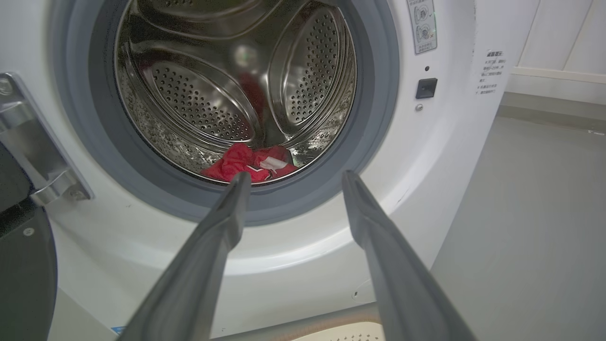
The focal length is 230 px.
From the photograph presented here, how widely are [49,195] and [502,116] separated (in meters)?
1.742

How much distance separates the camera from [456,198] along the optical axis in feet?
1.154

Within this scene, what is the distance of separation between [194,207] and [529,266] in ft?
2.573

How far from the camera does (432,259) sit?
441 millimetres

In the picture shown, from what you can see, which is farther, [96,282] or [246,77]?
[246,77]

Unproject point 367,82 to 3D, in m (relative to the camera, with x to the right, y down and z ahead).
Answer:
(0.077, -0.096, 0.267)

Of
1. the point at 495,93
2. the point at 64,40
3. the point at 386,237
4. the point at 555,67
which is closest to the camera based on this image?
the point at 386,237

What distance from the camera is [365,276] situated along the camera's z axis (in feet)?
1.394

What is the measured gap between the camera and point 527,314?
0.466 metres

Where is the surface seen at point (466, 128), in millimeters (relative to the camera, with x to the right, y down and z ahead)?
(204, -45, 281)

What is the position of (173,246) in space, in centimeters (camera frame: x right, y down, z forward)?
(-18.2, 11.6, 32.7)

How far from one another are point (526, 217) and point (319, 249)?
73.3 cm

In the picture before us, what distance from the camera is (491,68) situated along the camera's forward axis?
244mm

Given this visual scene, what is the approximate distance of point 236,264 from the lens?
35.8 centimetres

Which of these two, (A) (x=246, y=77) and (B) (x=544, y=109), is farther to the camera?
(B) (x=544, y=109)

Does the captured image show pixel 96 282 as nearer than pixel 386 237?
No

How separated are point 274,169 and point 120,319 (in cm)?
35.9

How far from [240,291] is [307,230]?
0.509 ft

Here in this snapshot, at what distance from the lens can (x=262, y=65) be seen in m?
0.584

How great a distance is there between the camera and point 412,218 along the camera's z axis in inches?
13.99

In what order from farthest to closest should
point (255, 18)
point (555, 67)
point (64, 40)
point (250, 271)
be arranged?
point (555, 67), point (255, 18), point (250, 271), point (64, 40)

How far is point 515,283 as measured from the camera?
0.524 metres

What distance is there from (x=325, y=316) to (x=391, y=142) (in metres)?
0.402
